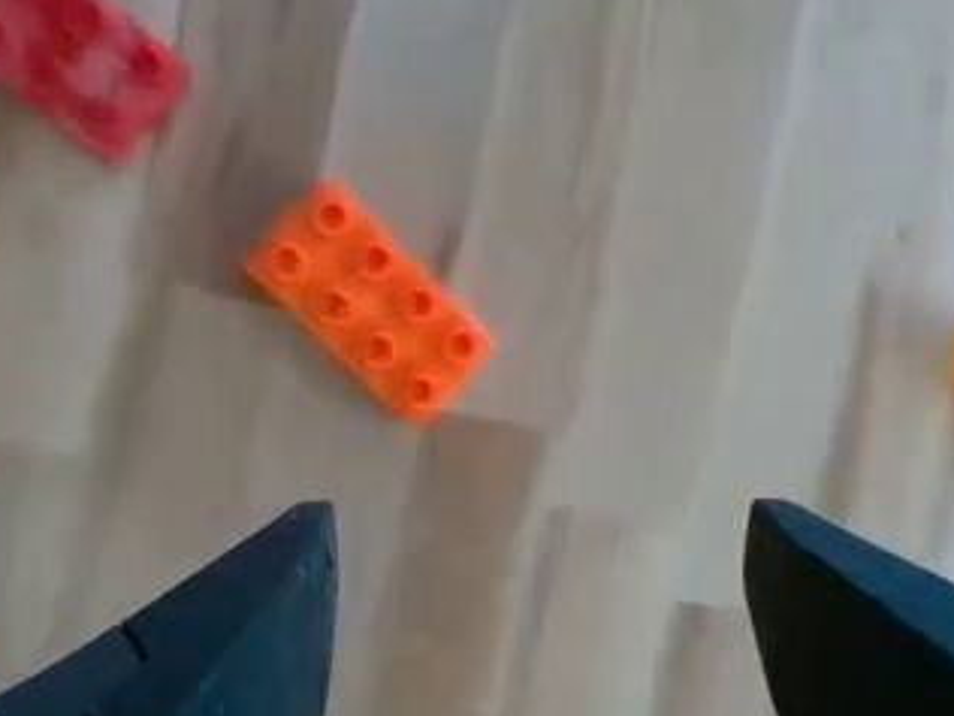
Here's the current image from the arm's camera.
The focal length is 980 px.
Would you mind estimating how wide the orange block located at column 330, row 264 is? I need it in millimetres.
32 millimetres

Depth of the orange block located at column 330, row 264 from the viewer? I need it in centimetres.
25 centimetres

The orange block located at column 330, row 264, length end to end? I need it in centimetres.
6 centimetres

